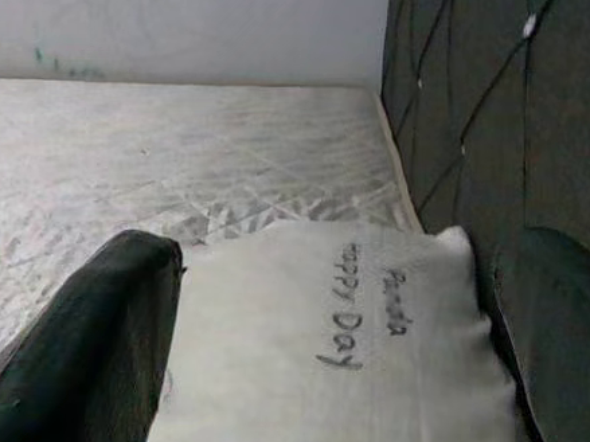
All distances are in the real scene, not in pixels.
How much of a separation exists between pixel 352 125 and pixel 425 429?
814 mm

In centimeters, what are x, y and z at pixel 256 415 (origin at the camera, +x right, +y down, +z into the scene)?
(-2.4, 12.3, 34.8)

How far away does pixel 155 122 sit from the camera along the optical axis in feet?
3.618

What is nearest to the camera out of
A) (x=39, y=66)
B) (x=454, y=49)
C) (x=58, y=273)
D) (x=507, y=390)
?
(x=507, y=390)

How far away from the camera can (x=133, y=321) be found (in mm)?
77

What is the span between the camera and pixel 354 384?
1.178 feet

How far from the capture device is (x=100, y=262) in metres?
0.081

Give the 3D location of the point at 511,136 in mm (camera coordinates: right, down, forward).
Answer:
(187, -73, 468)

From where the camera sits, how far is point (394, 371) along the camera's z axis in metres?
0.371

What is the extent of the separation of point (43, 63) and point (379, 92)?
80.5 centimetres

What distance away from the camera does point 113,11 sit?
1.239 m

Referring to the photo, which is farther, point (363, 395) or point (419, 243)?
point (419, 243)

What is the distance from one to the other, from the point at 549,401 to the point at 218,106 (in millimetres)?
1134

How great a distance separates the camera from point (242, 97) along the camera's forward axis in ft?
3.972

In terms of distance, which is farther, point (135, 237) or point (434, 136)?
point (434, 136)

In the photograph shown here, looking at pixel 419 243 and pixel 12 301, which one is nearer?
pixel 419 243

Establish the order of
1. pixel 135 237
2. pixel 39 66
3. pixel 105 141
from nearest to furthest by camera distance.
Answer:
pixel 135 237, pixel 105 141, pixel 39 66

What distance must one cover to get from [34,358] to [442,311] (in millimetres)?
413

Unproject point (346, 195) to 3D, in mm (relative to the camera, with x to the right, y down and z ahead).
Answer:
(83, -41, 876)

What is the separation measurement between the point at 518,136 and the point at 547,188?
0.240ft

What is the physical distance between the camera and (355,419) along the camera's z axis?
1.104ft

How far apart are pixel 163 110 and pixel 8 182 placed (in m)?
0.358

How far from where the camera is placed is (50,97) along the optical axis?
1.219m
